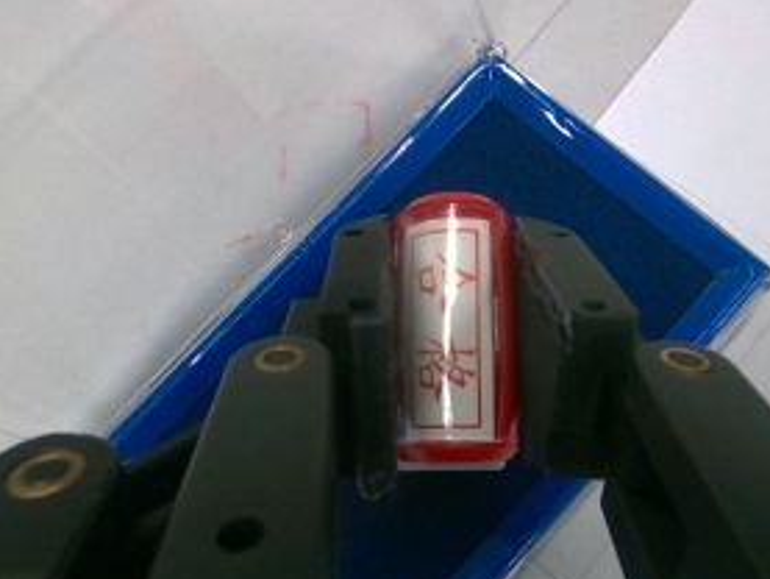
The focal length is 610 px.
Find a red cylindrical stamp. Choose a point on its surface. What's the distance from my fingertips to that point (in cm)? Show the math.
Where the fingertips would meet: pixel (435, 302), depth ≈ 10.8 cm
Red cylindrical stamp: pixel (451, 229), depth ≈ 10.7 cm
Ahead = object depth - fingertip depth = 10.7 - 10.8 = -0.1 cm
Right of the fingertips ≈ 0.3 cm
Down from the fingertips ≈ -1.3 cm
Total distance = sqrt(ahead^2 + right^2 + down^2) = sqrt((-0.1)^2 + 0.3^2 + (-1.3)^2) = 1.3 cm
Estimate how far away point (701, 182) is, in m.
0.152
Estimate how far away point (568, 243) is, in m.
0.104
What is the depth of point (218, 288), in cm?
15.6
